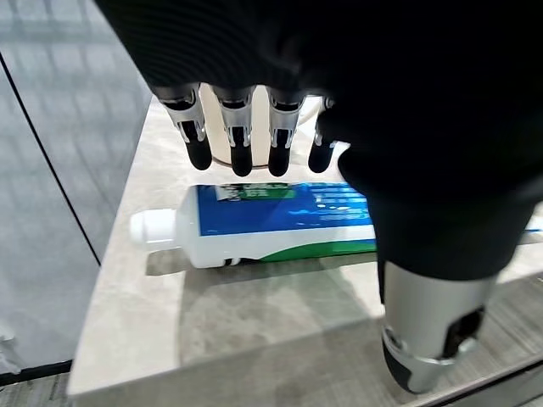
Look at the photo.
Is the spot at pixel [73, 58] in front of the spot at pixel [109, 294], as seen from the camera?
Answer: no
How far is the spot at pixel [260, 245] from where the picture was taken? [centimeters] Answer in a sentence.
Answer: The depth is 12.2 centimeters.
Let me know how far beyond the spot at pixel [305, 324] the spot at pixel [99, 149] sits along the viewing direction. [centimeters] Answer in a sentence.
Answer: I'd say 37.2 centimeters.
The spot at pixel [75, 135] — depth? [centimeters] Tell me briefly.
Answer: 47.0 centimeters.
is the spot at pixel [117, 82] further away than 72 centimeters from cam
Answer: no
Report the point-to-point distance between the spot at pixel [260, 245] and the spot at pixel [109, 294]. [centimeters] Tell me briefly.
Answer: Roughly 7.7 centimeters in a straight line.
